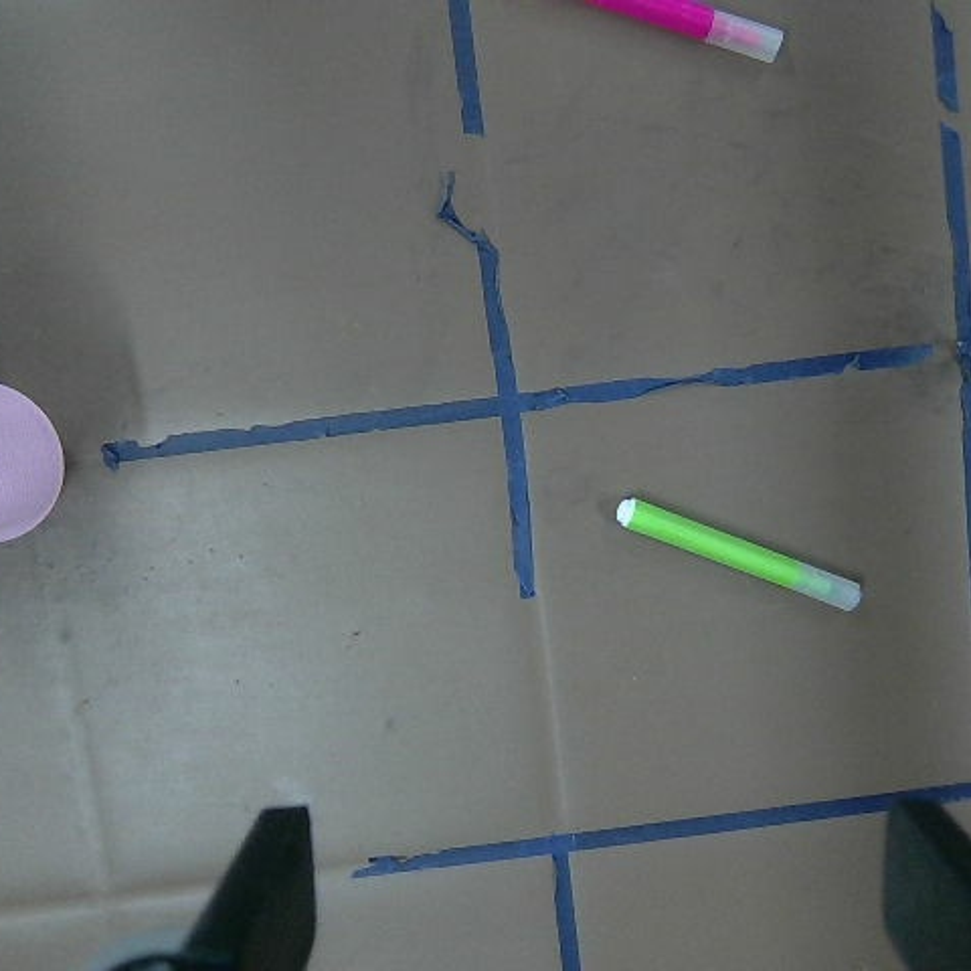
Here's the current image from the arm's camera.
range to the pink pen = 453 mm
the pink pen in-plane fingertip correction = 81 mm right, 251 mm up
